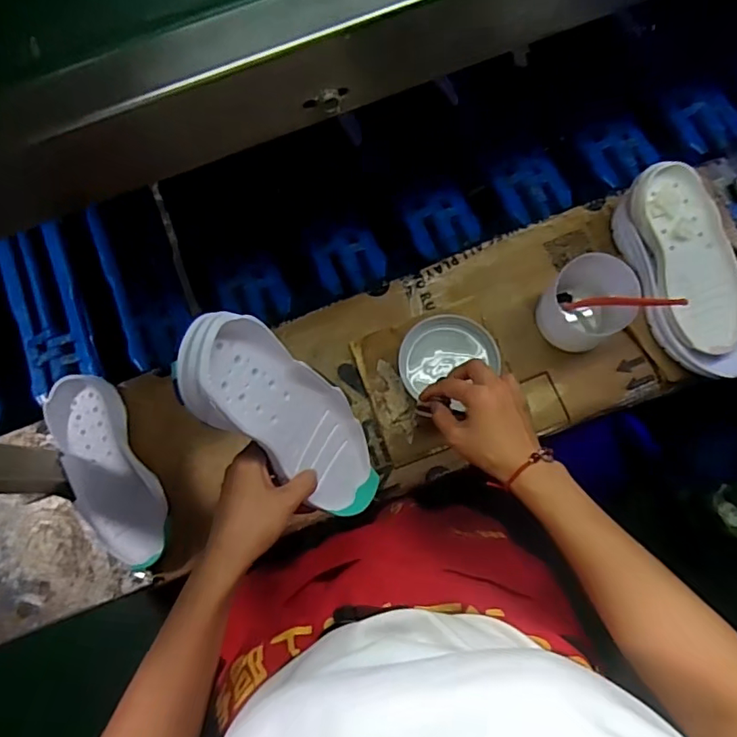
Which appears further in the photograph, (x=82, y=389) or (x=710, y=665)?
(x=82, y=389)

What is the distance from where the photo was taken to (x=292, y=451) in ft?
1.494

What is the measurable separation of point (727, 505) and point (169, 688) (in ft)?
3.634

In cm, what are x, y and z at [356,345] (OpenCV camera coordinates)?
(-1.5, -2.8, 66.4)

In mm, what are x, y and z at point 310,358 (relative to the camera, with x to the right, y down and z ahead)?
(-76, -14, 685)

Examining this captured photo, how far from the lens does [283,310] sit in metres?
0.732

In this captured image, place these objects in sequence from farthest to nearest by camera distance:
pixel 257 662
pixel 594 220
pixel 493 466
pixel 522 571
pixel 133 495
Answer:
1. pixel 594 220
2. pixel 133 495
3. pixel 522 571
4. pixel 493 466
5. pixel 257 662

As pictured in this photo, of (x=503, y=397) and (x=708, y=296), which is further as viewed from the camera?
(x=708, y=296)

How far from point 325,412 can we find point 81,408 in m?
0.354

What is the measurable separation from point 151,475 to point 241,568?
29.3 centimetres

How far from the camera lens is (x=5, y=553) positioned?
646mm

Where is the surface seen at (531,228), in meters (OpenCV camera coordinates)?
(0.215, -0.185, 0.697)

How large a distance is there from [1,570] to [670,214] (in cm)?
90.5

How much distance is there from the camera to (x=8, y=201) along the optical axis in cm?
50.3

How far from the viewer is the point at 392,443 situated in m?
0.635

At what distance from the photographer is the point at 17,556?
64.9 centimetres

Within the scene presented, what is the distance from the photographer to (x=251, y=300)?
28.79 inches

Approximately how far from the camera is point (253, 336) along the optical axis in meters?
0.407

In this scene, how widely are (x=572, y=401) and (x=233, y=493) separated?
1.416 ft

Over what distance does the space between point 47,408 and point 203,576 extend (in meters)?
0.375

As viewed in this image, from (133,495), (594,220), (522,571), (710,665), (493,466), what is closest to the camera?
(710,665)

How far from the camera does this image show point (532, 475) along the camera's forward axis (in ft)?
1.472
